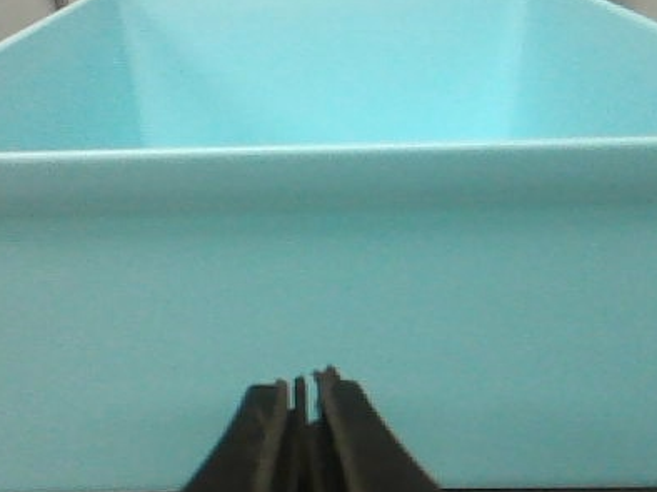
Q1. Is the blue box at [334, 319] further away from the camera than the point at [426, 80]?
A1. Nope.

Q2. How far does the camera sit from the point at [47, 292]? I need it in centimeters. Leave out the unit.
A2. 19.1

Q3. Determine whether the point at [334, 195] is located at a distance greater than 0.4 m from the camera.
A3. Nope.

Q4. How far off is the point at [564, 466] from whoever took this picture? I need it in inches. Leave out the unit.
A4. 8.5

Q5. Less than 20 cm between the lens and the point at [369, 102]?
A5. Nope.

